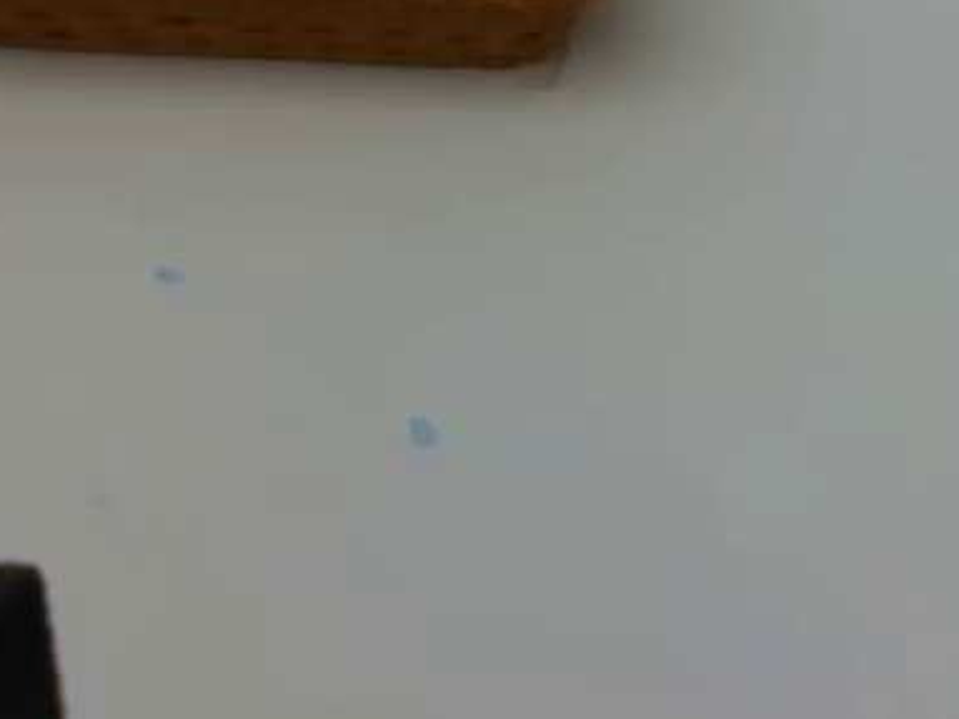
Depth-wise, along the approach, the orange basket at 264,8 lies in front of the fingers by 415 mm.
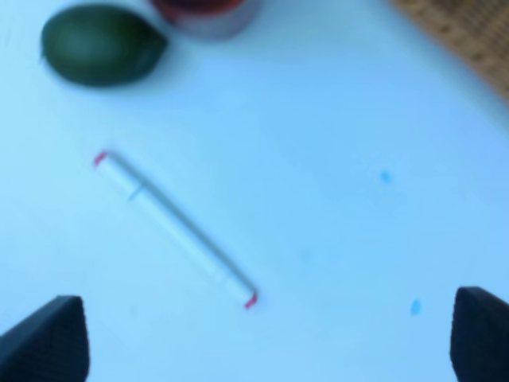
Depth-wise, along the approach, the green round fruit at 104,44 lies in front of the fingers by 205 mm.
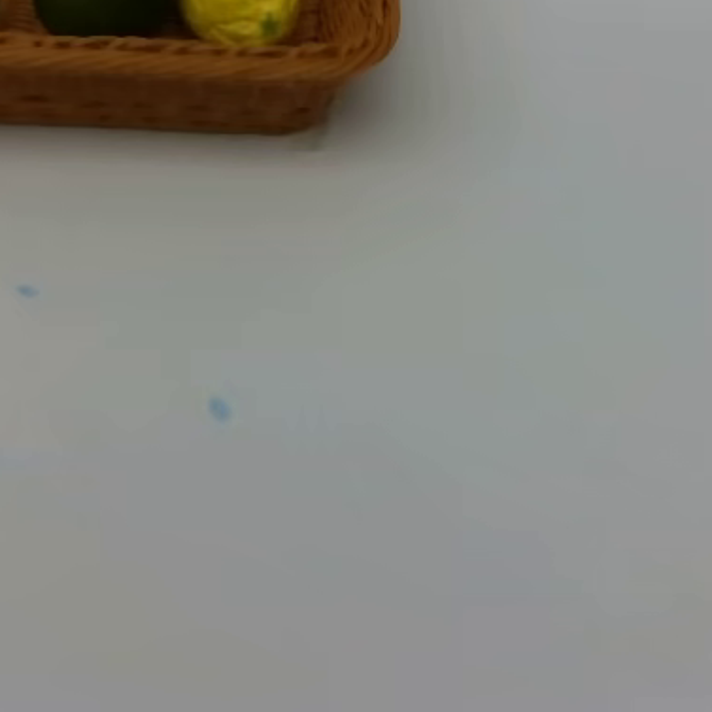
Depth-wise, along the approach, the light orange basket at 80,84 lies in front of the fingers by 410 mm.
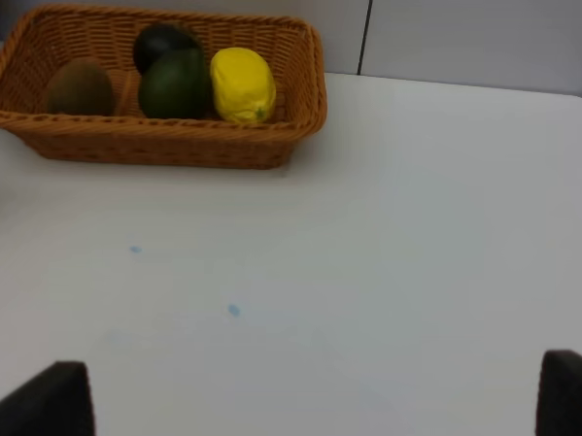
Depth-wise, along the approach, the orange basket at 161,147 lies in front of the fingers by 417 mm.
